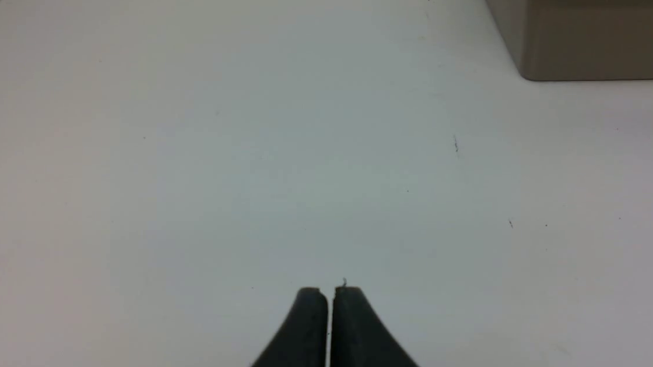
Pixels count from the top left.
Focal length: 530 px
[request] Could you estimate how far the spot at (247, 217) is from the camera (inches)?
[reply] 11.3
[request] From the camera, how far is the spot at (222, 99) (inches)?
[reply] 14.4
[request] Measure the spot at (252, 362) to the spot at (155, 201), straight line. (Unit: inches)
[reply] 4.5
